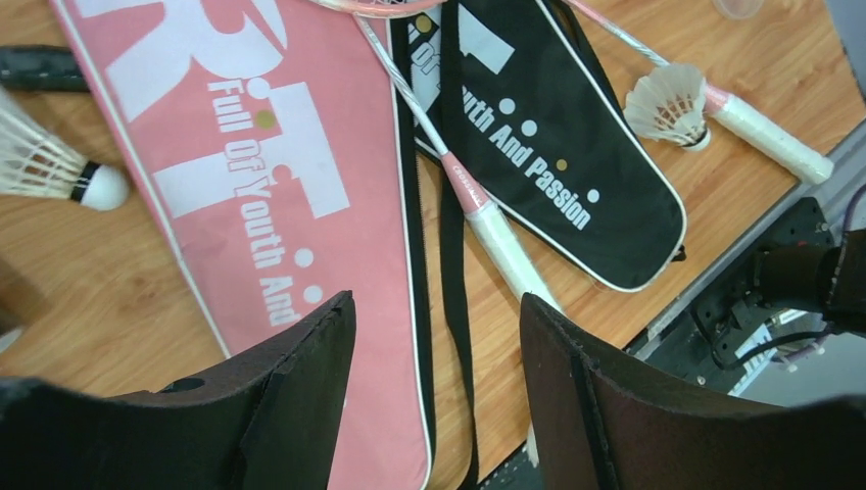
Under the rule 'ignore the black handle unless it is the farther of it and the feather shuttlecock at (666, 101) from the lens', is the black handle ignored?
yes

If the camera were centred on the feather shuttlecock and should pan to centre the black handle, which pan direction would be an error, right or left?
right

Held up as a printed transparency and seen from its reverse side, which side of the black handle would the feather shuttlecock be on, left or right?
left

